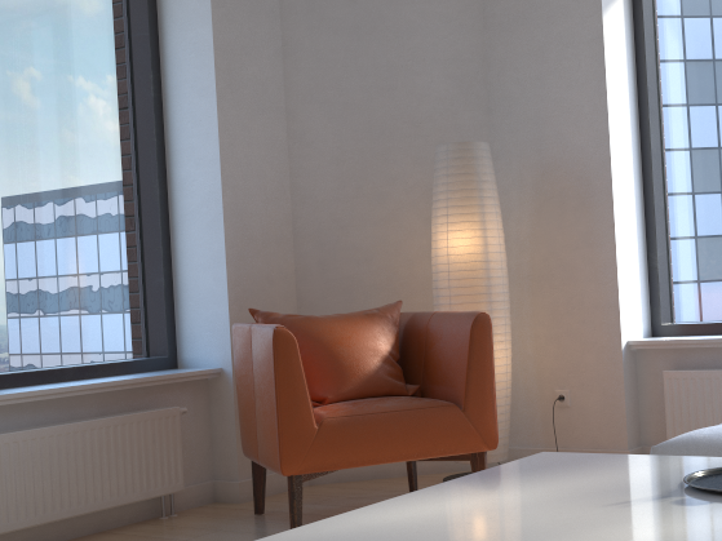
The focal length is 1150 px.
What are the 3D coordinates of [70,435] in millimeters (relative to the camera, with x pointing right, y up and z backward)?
(-1104, -634, -4512)

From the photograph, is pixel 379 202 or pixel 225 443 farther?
pixel 379 202

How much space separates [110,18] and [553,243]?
7.48ft

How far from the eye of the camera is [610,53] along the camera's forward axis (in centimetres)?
529

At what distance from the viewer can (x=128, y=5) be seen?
17.8 ft

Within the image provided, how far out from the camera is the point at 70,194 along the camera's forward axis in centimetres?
511

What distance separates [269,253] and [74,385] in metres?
1.17

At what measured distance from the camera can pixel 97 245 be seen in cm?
520

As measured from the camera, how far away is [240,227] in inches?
206

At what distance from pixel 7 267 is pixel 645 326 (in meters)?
2.87

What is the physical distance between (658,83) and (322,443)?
2.65 m

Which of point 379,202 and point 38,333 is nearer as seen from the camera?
point 38,333

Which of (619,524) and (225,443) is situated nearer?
(619,524)

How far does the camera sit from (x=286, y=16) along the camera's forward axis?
18.2 ft

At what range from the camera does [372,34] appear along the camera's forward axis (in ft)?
18.3

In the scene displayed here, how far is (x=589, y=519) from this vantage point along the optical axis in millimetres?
2067

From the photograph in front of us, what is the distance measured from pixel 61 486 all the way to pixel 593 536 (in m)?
2.99

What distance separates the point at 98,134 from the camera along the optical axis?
525cm

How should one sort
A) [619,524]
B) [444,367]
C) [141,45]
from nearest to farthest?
[619,524] → [444,367] → [141,45]

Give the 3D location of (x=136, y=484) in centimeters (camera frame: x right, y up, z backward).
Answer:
(-90, -87, -474)

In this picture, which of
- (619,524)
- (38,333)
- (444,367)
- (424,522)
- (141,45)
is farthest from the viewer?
(141,45)

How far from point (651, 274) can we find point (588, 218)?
0.46m

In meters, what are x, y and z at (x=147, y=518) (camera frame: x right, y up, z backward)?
(-0.89, -1.04, -4.90)
